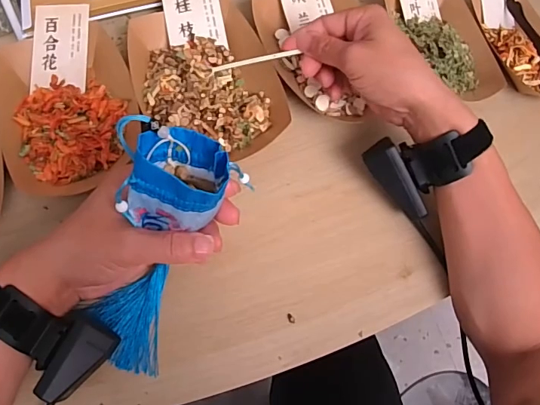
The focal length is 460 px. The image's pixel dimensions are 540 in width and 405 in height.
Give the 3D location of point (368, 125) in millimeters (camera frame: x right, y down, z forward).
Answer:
(91, -68, 415)

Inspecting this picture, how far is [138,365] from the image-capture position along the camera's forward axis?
0.32 m

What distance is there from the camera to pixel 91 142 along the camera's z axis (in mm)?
356

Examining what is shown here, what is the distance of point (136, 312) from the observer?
33.1 cm

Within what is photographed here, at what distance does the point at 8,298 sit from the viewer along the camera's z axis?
0.26 meters

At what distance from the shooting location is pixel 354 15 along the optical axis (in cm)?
33.6

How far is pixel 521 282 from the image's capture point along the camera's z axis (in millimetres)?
323

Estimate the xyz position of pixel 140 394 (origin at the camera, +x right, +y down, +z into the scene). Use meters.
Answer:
(-0.090, 0.146, 0.315)

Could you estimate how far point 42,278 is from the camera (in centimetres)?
27.3

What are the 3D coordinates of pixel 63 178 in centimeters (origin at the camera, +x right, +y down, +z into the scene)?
(-16.6, -1.7, 34.8)

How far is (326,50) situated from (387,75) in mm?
56

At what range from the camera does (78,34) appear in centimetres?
38.6

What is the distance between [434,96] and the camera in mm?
316
